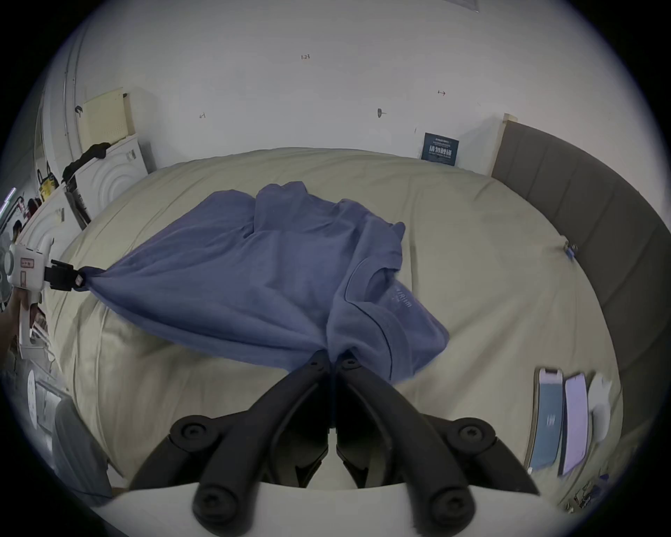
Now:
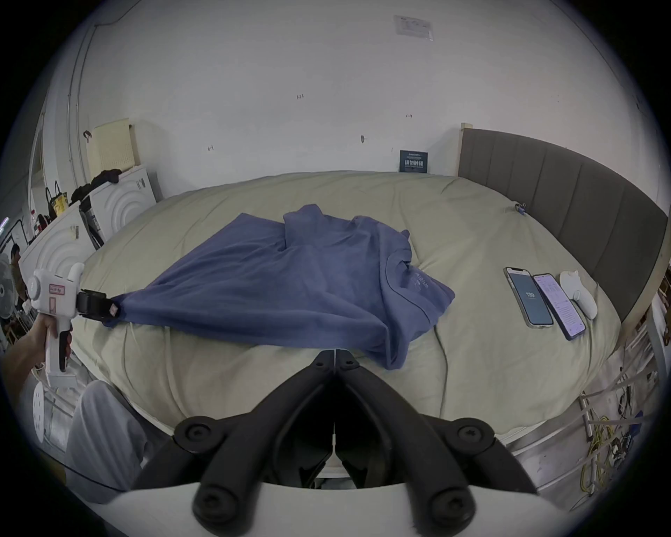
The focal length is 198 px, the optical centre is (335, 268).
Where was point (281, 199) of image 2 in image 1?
[252, 189]
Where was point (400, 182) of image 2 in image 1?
[419, 176]
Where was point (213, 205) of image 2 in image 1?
[183, 189]
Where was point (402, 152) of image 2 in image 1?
[427, 135]
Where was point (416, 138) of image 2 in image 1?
[446, 123]
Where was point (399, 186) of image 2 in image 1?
[417, 183]
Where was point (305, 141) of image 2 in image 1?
[309, 110]
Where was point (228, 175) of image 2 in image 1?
[221, 146]
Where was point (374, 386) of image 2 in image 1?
on the gripper
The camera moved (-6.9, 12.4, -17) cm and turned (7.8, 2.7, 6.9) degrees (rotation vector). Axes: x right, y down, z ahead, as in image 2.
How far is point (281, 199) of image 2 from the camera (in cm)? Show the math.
Match in image 1: (252, 189)
Lens distortion: too large to triangulate
Depth ≈ 63.0 cm
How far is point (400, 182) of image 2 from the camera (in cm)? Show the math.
Match in image 1: (419, 176)
Lens distortion: too large to triangulate
Depth ≈ 73.5 cm
